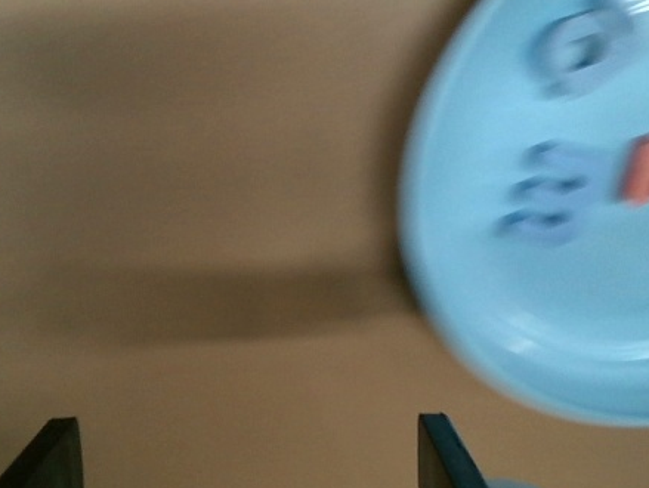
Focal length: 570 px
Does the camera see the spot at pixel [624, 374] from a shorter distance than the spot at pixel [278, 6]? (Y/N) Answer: N.
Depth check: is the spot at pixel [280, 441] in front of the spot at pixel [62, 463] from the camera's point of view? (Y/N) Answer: N.
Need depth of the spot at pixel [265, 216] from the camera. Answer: 8.5 inches.
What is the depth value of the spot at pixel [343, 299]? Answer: 9.1 inches.
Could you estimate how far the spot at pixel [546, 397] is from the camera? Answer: 9.0 inches.
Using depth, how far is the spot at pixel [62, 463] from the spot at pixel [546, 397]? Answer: 6.9 inches.
